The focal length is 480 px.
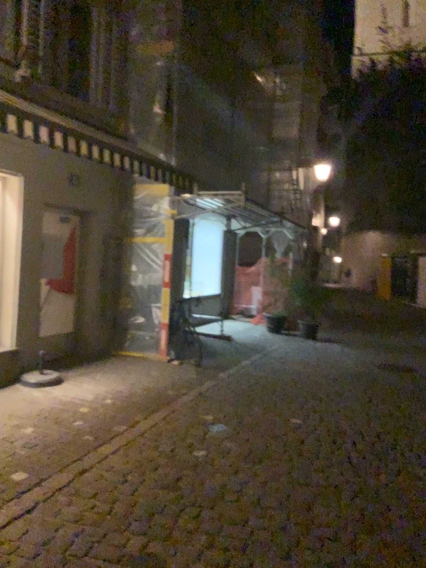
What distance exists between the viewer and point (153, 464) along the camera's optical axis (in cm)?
366

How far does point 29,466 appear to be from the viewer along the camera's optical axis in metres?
3.50

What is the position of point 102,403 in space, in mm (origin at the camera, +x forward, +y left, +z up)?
(4973, 1147, -1313)

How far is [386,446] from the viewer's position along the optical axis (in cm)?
414

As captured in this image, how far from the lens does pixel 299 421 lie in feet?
15.5

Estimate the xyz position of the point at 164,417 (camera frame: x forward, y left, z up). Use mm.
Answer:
(4699, 472, -1372)

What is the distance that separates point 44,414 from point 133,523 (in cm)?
202

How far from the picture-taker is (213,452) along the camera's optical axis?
3916 millimetres

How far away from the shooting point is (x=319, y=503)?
3150 mm

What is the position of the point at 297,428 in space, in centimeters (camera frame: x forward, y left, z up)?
(455, -81, -143)

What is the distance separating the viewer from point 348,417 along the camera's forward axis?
4.82 metres

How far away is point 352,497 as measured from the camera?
3.26 m

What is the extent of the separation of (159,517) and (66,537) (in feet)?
1.81

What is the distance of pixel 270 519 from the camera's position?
293 centimetres
